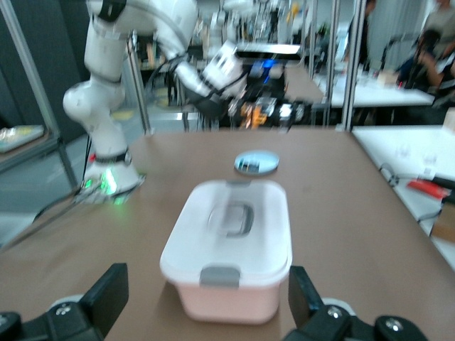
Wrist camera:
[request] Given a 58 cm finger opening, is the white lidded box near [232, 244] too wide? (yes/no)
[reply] no
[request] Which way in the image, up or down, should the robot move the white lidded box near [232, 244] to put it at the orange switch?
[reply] up
